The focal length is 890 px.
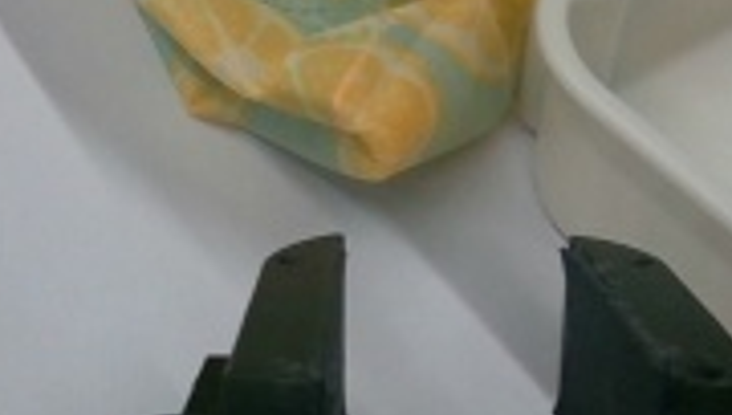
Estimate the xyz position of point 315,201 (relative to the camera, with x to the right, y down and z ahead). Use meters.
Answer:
(-0.010, -0.001, 0.169)

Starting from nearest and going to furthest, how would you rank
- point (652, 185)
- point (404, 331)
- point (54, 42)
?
point (652, 185)
point (404, 331)
point (54, 42)

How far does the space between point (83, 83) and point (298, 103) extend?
0.057 meters

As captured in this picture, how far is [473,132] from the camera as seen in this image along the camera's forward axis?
0.545 feet

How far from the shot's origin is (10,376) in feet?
0.482

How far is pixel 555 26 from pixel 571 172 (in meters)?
0.024

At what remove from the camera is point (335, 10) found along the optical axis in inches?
7.08

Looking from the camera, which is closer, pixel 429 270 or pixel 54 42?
pixel 429 270

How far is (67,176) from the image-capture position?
6.77 inches

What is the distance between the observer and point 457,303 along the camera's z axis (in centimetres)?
15.5

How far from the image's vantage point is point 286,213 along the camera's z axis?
6.58 inches

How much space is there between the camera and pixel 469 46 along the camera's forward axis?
158 mm

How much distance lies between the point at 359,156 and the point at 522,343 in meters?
0.042

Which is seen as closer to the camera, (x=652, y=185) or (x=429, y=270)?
(x=652, y=185)

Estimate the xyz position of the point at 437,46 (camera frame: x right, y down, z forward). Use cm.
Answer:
(1.3, -2.8, 15.6)

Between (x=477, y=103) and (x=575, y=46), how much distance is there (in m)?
0.020

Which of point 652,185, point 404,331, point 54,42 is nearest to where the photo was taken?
point 652,185

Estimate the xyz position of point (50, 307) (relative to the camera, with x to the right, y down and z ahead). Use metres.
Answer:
(-0.055, 0.018, 0.155)

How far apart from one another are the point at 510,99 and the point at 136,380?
0.282 feet

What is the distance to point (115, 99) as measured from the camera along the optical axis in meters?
0.184

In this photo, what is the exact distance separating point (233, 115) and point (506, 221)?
57 mm

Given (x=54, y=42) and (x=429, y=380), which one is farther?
(x=54, y=42)

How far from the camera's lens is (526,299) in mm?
155
